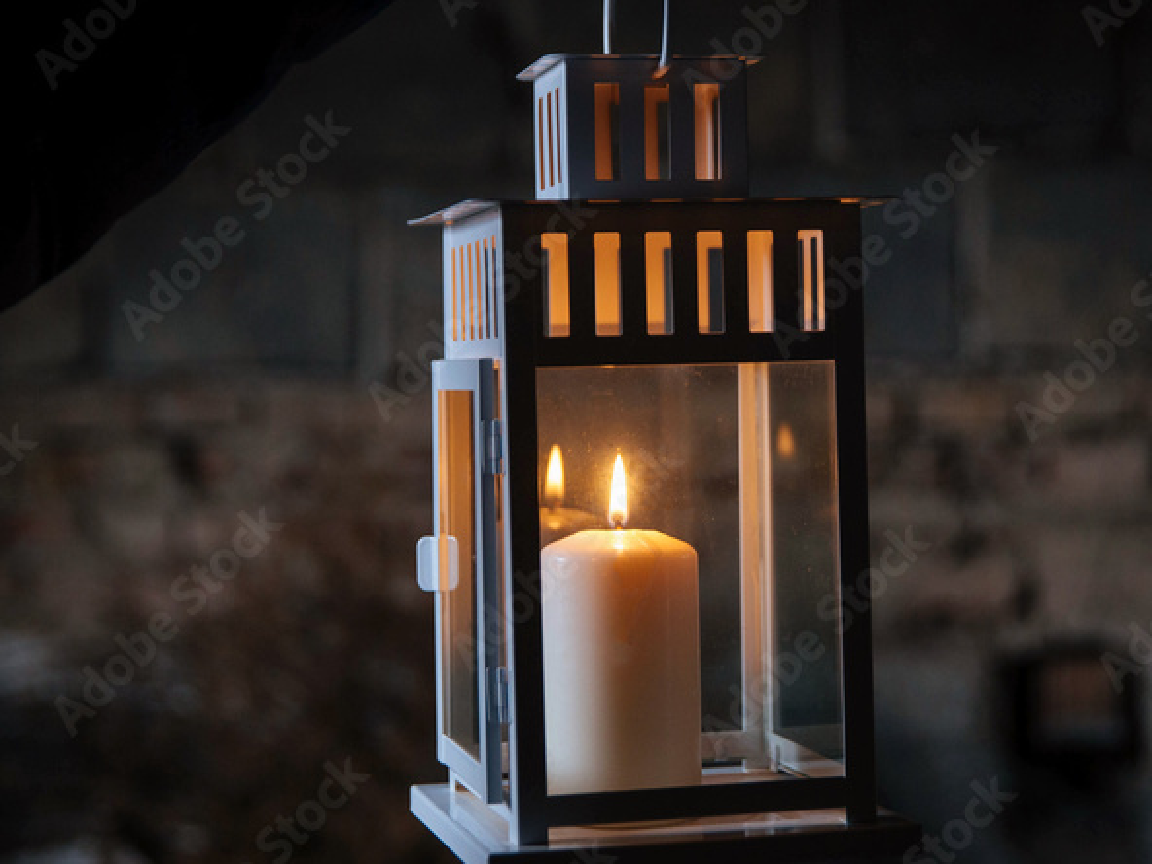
I'd like to know the distance between the lantern base at (652, 839) and the lantern frame at (510, 493). (in cm) Round it. Just the number.
13
How far from the camera would you say the lantern frame is? (in cm) Round it. Just the number.
92
What's the 3D distance the lantern at (652, 493) to the burning candle at (619, 654)? (in cm) Round it. Just the number.
6
From the camera, how far is the lantern corner post at (524, 526)? (in cm) Round it. Just the number.
92
What's the camera depth reading for the lantern base? (in cm) Round it. Just the number.
90
